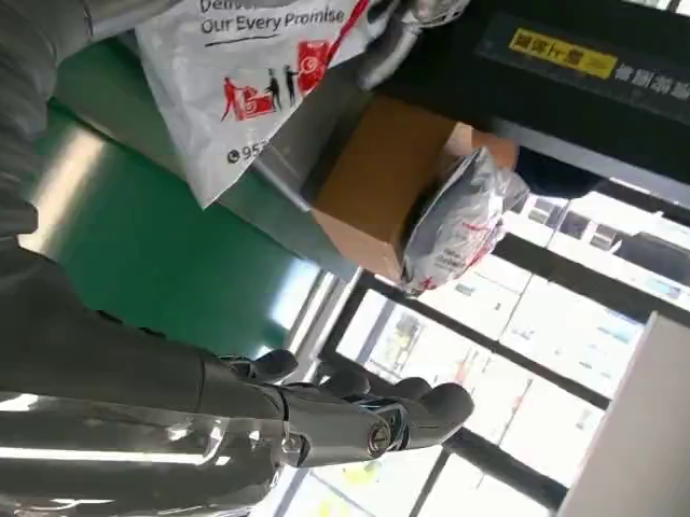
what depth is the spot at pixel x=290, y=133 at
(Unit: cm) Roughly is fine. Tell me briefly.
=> From the lens, the spot at pixel x=290, y=133 is about 41 centimeters away.
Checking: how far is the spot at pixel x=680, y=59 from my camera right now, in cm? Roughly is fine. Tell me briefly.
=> The depth of the spot at pixel x=680, y=59 is 39 centimeters.
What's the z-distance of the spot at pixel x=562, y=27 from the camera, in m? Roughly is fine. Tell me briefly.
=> The spot at pixel x=562, y=27 sits 0.43 meters from the camera.
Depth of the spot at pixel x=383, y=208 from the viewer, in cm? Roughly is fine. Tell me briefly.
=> Measured from the camera, the spot at pixel x=383, y=208 is 52 centimeters away.
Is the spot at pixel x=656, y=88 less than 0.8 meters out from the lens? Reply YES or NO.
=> YES
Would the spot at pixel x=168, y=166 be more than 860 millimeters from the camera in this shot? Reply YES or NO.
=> NO
